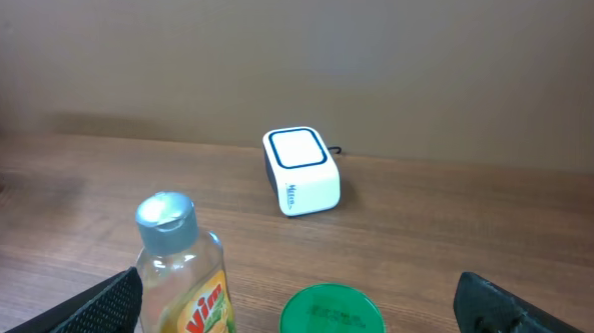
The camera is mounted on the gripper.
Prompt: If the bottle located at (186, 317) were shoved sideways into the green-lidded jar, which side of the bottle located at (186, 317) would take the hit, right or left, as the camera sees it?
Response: right

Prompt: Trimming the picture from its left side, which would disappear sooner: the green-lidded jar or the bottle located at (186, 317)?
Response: the bottle

